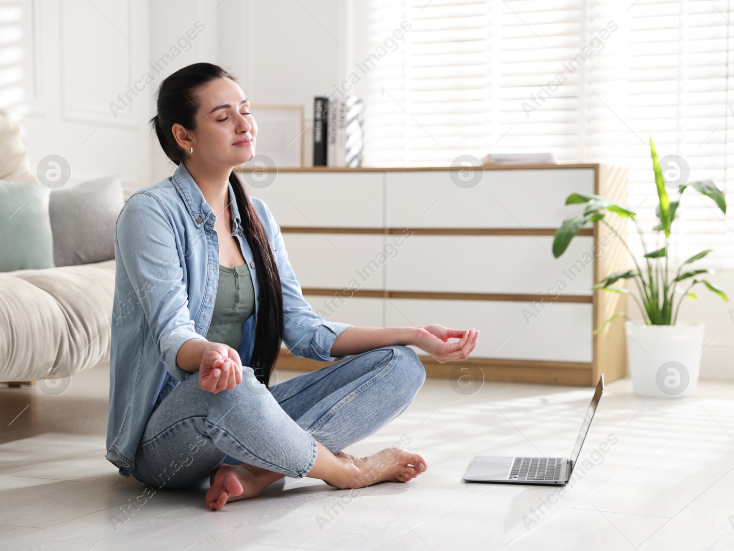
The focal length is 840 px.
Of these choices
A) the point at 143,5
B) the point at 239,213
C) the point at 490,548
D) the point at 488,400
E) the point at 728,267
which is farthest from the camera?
the point at 143,5

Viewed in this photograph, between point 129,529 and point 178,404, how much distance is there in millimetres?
219

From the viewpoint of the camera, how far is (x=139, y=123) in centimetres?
388

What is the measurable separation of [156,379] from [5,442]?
83 centimetres

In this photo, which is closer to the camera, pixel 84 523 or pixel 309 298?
pixel 84 523

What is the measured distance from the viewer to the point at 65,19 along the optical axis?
132 inches

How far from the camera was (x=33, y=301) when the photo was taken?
1.98m

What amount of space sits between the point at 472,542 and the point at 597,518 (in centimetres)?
27

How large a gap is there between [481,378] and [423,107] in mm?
1284

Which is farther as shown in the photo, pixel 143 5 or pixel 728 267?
pixel 143 5

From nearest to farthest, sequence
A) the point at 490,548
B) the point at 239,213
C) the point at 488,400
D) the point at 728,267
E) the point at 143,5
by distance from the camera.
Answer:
the point at 490,548 → the point at 239,213 → the point at 488,400 → the point at 728,267 → the point at 143,5

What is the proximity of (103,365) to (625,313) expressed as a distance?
217 cm

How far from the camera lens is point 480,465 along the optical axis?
6.05ft

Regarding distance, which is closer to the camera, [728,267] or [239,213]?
[239,213]

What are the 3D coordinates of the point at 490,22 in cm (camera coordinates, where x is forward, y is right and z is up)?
(357, 53, 108)

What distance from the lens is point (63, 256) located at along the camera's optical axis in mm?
2604

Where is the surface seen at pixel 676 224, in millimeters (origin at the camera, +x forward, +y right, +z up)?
(3316, 1226, 202)

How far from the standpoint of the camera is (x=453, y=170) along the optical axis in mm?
3150

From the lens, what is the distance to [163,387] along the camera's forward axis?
157 cm

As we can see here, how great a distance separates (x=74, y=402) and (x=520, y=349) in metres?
1.57

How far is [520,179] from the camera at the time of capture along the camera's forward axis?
3.07 meters

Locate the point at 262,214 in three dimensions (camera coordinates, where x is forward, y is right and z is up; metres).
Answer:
(1.79, -0.23, 0.13)

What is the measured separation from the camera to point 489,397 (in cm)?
280
